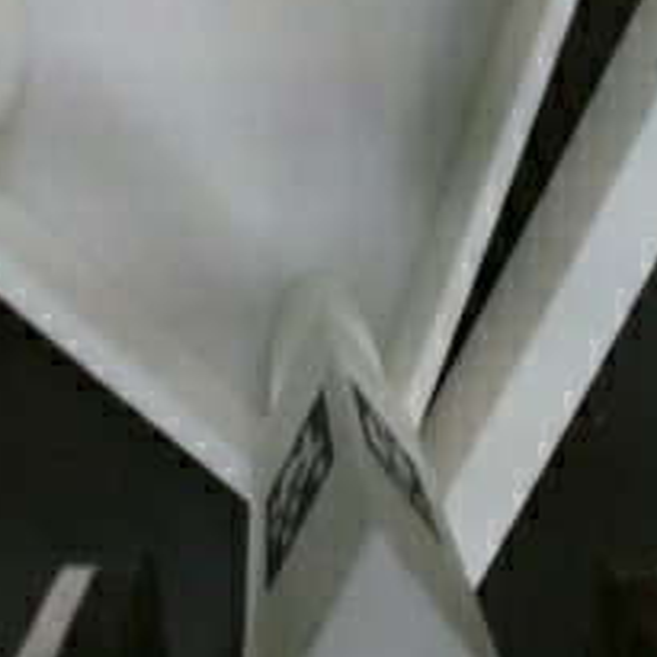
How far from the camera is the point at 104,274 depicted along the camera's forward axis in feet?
0.520

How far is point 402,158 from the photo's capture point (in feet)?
0.530

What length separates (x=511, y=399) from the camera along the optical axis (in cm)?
15.0

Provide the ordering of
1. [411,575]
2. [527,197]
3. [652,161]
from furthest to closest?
1. [527,197]
2. [652,161]
3. [411,575]

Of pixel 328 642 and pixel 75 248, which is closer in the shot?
pixel 328 642

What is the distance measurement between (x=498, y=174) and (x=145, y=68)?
103 millimetres

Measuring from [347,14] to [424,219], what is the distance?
0.044 m

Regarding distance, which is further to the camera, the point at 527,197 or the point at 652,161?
the point at 527,197

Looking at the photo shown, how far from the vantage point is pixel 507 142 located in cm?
13.7

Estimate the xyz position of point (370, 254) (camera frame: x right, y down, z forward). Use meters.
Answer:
(0.014, -0.014, 0.166)

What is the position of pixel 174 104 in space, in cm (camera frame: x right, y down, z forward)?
(-4.6, -3.8, 15.3)

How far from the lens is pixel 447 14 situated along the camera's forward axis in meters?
0.155

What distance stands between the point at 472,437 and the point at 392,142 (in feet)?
0.189

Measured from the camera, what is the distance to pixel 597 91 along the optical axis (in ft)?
0.543

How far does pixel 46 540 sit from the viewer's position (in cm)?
17.4

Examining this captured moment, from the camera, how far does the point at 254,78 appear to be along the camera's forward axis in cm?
15.3

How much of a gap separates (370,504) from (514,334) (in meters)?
0.095

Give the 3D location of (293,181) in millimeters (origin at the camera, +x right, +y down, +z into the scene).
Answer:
(-11, -26, 159)

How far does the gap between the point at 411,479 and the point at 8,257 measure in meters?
0.105

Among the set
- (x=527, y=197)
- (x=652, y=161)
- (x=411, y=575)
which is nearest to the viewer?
(x=411, y=575)

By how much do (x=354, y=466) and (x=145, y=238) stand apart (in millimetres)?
100

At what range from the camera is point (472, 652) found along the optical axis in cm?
7.7
